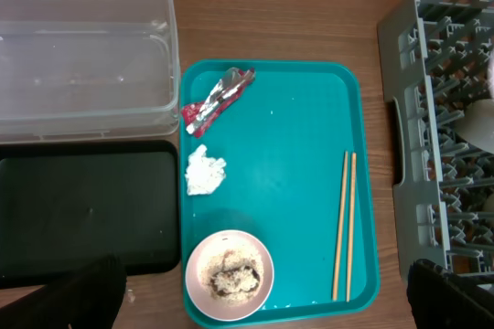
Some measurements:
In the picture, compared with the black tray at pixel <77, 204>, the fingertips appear lower.
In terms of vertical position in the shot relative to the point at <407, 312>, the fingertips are further up.
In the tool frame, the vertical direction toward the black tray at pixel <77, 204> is down.
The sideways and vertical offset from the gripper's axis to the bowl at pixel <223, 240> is 3 inches left and 8 inches down.
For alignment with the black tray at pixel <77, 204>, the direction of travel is left.
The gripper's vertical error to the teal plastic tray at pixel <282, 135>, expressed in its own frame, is 4 inches down.
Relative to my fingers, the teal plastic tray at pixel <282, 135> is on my right.
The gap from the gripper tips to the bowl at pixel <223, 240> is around 14 inches.
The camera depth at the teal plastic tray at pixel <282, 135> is 20 inches.
